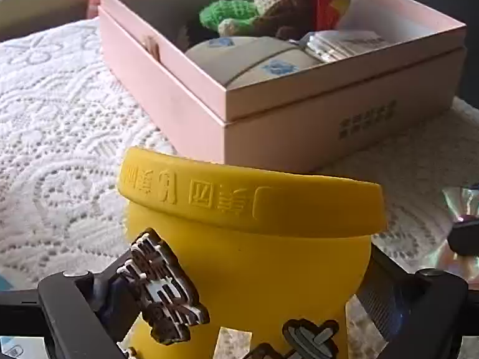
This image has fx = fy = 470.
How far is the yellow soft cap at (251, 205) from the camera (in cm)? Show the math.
Real size ≈ 1.3 cm
Edge pixels: (247, 231), (257, 169)
Size in pixels = √((257 − 247)² + (231 − 169)²) = 63 px
Depth = focal length × real size / size in pixels = 470 × 1.3 / 63 = 9.7 cm
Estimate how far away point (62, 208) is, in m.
0.22
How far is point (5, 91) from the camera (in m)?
0.32
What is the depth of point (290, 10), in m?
0.33
